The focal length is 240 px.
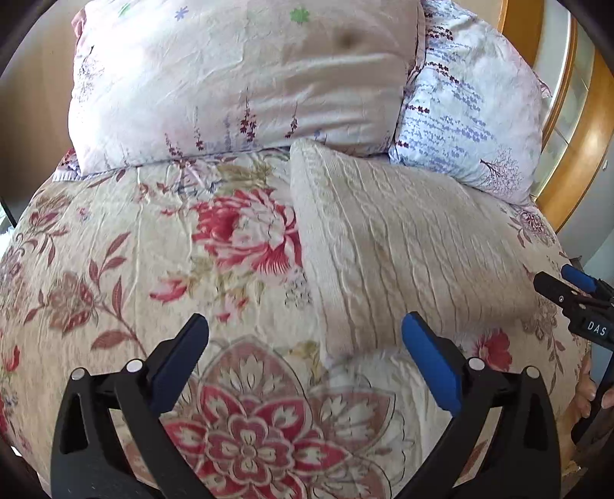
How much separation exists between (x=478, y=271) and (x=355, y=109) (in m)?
0.237

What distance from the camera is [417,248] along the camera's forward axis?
159 millimetres

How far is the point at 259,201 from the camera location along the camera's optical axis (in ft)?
0.779

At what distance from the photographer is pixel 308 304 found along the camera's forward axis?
171 millimetres

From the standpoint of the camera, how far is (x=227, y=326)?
0.152 metres

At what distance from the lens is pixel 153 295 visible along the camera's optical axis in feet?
0.511

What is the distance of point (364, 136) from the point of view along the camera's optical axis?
0.952 feet

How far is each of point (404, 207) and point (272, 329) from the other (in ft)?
0.455

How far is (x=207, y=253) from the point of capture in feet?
0.616

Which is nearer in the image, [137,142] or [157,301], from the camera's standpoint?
[157,301]

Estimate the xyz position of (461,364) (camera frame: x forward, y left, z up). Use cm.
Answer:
(6.3, -5.5, -4.0)

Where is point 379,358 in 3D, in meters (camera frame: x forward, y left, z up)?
(0.144, -0.051, -0.073)

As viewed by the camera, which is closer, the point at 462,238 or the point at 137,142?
the point at 462,238

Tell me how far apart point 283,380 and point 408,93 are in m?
0.397

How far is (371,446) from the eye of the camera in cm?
10.6

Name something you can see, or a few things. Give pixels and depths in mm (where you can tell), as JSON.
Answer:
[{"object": "cream cable-knit sweater", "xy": [399, 253]}, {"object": "floral bedspread", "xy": [161, 268], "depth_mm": 172}]

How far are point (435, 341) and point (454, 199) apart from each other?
21.0cm

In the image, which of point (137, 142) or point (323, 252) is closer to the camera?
point (323, 252)
